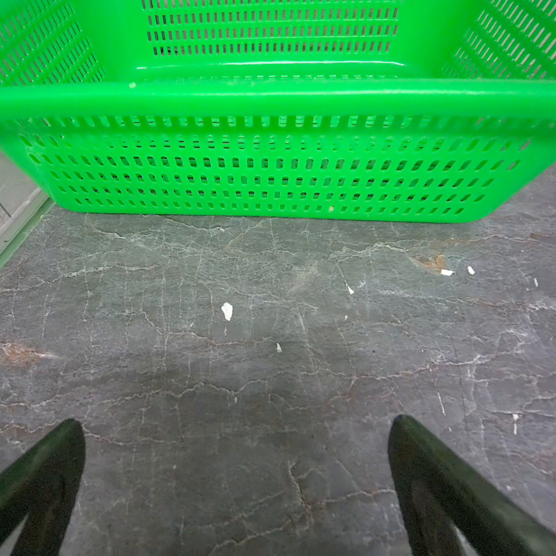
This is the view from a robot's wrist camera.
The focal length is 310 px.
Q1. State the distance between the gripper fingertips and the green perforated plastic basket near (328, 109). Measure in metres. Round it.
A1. about 0.11 metres

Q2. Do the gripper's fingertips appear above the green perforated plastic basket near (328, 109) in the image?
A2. no

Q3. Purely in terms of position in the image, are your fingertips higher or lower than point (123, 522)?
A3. higher

